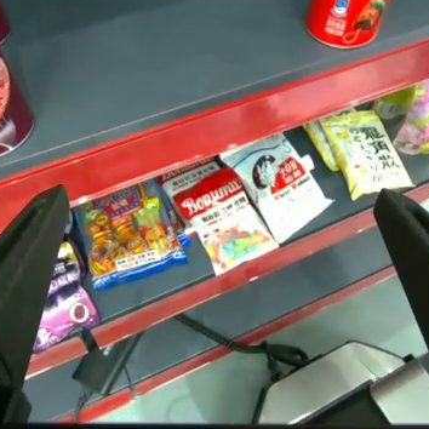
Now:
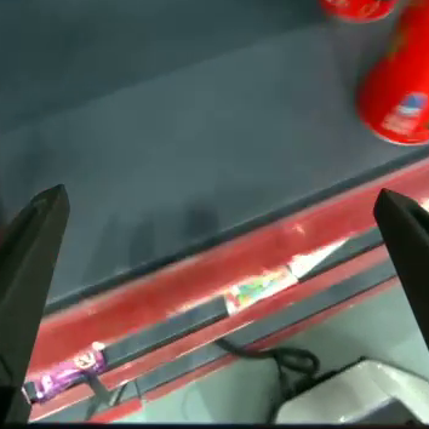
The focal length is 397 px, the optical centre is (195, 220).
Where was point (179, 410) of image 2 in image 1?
[168, 408]
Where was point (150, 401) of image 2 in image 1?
[142, 394]
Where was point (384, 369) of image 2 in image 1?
[369, 350]
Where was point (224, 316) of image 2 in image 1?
[210, 277]
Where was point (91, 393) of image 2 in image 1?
[83, 351]
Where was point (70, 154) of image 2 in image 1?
[77, 56]
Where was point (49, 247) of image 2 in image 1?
on the gripper
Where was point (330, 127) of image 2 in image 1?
[284, 37]
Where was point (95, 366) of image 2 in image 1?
[88, 320]
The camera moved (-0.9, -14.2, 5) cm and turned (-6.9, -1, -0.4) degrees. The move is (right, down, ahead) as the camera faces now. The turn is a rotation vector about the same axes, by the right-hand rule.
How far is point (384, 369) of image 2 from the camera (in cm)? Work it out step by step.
Same point in image 1: (369, 350)
Lens distortion: small
Without the rotation = (369, 350) rotated by (6.9, 1, 0.4) degrees = (371, 301)
Shift in y = 301 − 369 = -68 px
Pixels from centre = 301 − 220 = 81 px
Depth = (focal length × move down − pixels from centre × move ahead) / shift = (397 × (-14.2) − 81 × 5) / (-68) = (-5637.4 − 405) / (-68) = -6042.4 / (-68) = 88.9 cm
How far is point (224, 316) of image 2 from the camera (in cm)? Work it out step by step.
Same point in image 1: (210, 277)
Lens distortion: small
Without the rotation = (210, 277) rotated by (6.9, 1, 0.4) degrees = (217, 229)
Shift in y = 229 − 316 = -87 px
Pixels from centre = 229 − 220 = 9 px
Depth = (focal length × move down − pixels from centre × move ahead) / shift = (397 × (-14.2) − 9 × 5) / (-87) = (-5637.4 − 45) / (-87) = -5682.4 / (-87) = 65.3 cm
